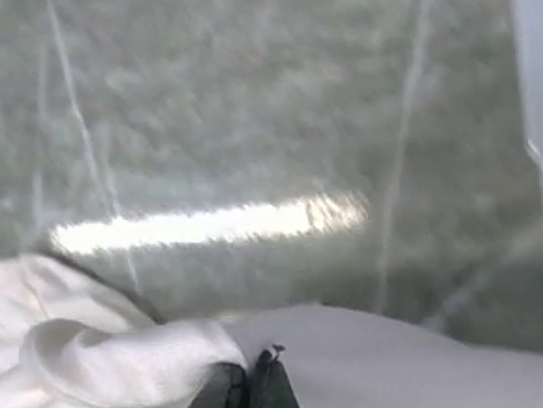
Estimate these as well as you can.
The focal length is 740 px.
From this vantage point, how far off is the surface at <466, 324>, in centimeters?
34.2 cm
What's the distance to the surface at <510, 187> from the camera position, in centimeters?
33.6 cm
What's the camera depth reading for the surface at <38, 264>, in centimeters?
41.6 cm
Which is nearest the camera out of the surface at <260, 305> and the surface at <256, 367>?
The surface at <256, 367>
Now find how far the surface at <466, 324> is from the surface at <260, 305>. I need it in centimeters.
10.3 cm
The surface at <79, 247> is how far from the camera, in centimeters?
40.8 cm
